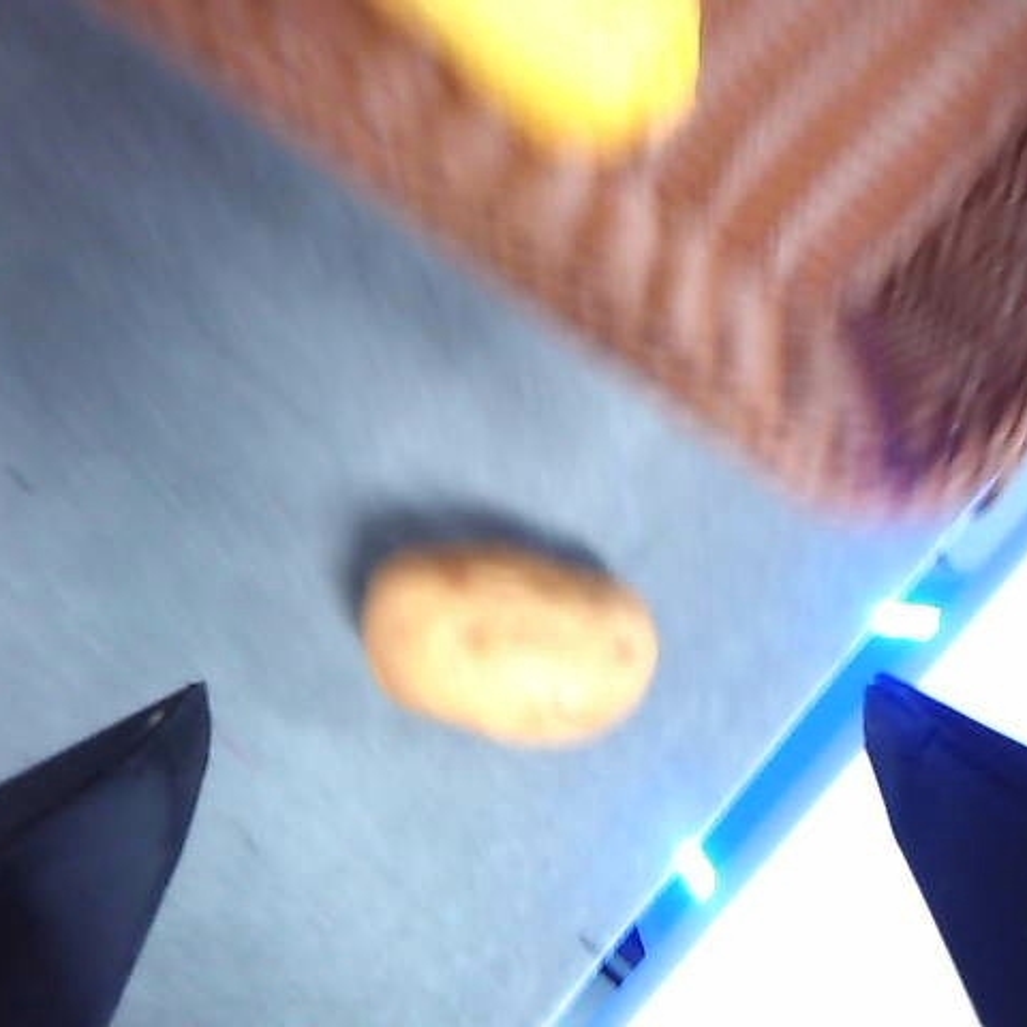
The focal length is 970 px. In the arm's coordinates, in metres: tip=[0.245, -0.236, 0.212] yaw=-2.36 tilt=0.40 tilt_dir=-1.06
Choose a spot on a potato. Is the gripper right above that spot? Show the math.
Potato: at (508, 645)
Spot straight below the gripper: (482, 619)
Error right in the picture ≈ 0.007 m
Error up in the picture ≈ -0.007 m
Picture right, in the arm's axes = (cos(yaw), sin(yaw)) = (cos(-2.36), sin(-2.36)) = (-0.710, -0.704)
Picture up, in the arm's axes = (-sin(yaw), cos(yaw)) = (0.704, -0.710)
Move = error right × picture right + error up × picture up = 0.007 × (-0.710, -0.704) + (-0.007) × (0.704, -0.710) = (-0.010, 0.000) m
Goal = tip + move = (0.245, -0.236) + (-0.010, 0.000) = (0.235, -0.236) m
Distance to move = √((-0.010)² + 0.000²) = 0.010 m
Lined up (within 0.02 m)? 0.010 < 0.02, so yes
